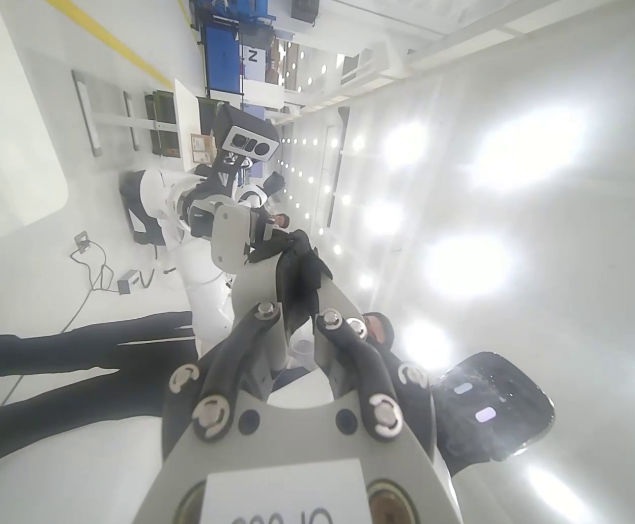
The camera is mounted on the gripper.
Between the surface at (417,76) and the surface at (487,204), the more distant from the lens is the surface at (417,76).
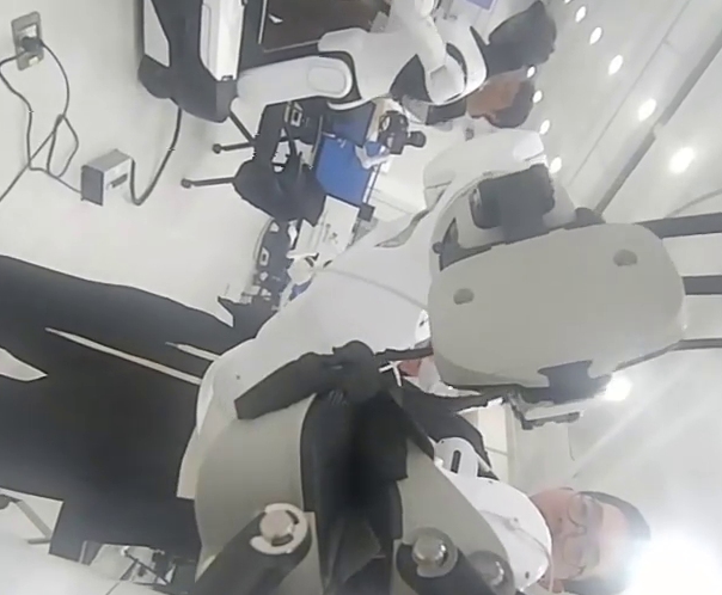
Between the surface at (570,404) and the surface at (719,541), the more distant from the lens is the surface at (719,541).
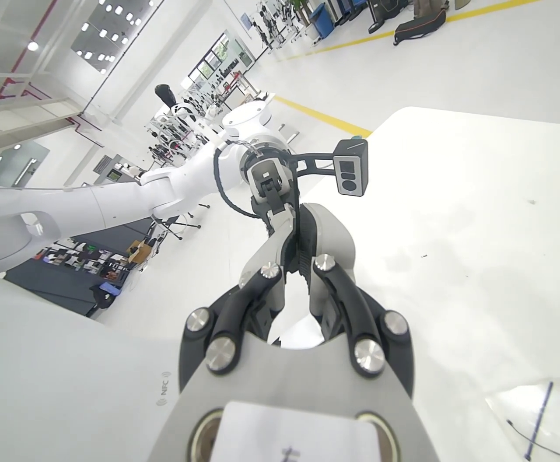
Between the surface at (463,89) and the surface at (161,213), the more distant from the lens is the surface at (463,89).
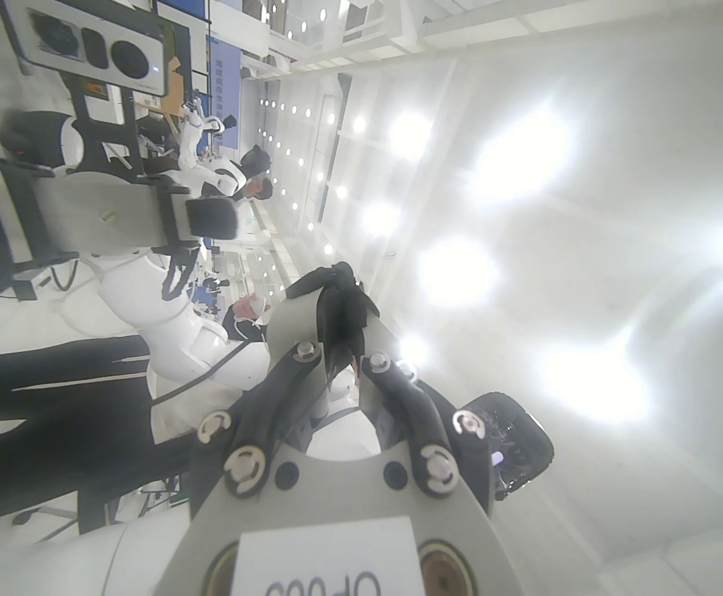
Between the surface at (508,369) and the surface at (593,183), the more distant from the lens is the surface at (508,369).
